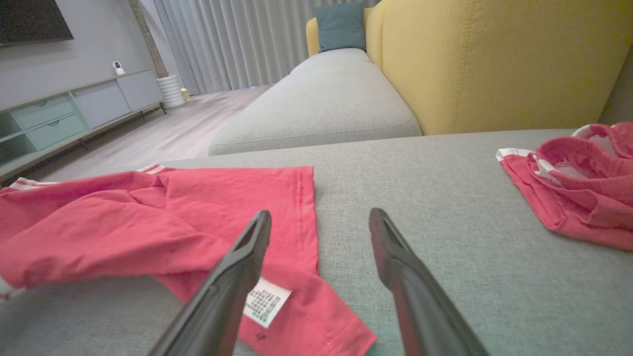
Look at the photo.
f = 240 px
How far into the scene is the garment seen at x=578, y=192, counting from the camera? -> Maybe 0.174 metres.
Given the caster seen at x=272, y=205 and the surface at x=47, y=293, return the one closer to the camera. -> I can't see the caster here.
